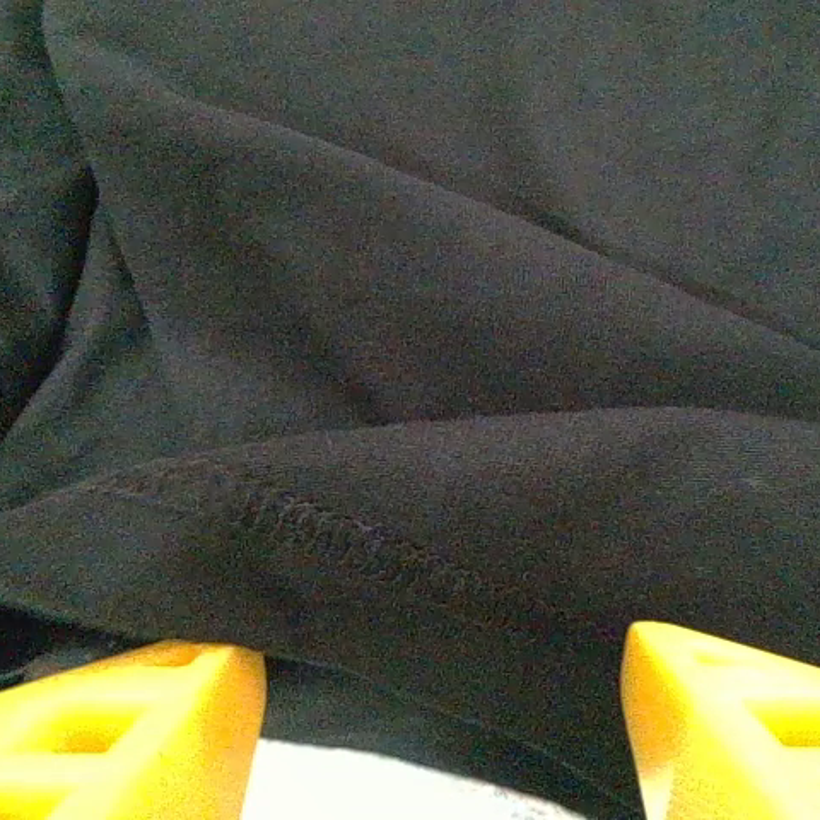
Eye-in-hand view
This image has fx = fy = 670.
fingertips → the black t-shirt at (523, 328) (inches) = 3.6
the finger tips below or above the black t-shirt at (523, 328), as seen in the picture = below
